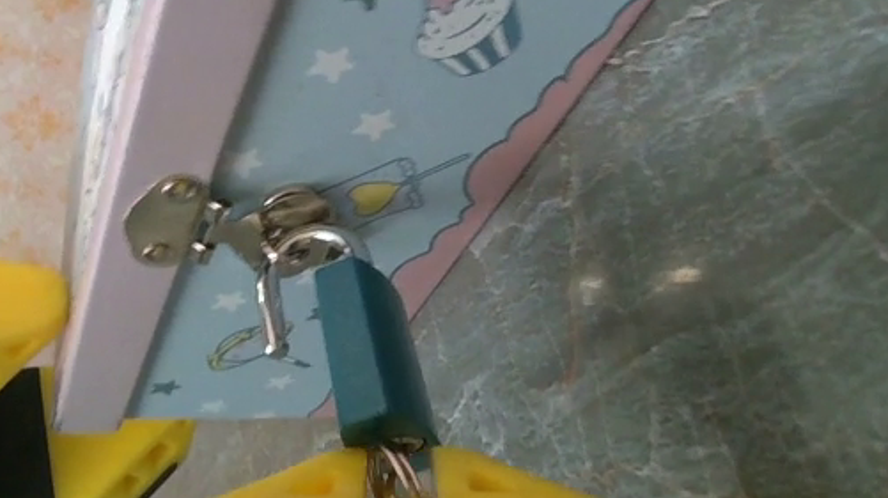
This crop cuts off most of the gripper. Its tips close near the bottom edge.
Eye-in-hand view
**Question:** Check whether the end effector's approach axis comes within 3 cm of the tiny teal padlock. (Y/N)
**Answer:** Y

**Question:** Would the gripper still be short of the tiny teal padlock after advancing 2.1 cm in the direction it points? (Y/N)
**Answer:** N

